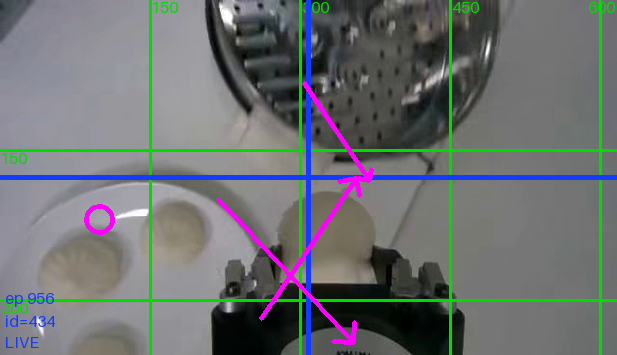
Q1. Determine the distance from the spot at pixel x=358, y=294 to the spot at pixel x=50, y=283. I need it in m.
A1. 0.372 meters

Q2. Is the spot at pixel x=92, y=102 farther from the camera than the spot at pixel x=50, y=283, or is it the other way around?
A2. the spot at pixel x=92, y=102

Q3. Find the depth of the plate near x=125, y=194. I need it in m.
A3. 0.396 meters

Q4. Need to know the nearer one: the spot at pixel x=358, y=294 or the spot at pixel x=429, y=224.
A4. the spot at pixel x=358, y=294

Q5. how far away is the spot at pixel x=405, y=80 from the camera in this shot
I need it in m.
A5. 0.381 meters

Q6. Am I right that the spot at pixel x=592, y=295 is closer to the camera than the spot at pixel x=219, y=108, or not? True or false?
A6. false

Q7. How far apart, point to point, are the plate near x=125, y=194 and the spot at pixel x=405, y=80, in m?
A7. 0.375 meters

